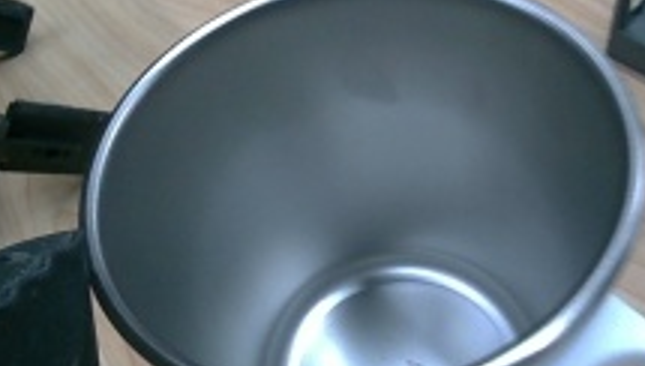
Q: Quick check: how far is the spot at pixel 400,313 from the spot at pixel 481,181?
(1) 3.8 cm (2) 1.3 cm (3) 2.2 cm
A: (1)
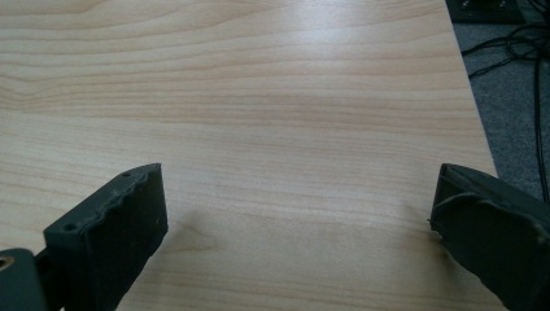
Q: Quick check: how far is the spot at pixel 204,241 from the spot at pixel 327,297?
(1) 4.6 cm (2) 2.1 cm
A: (1)
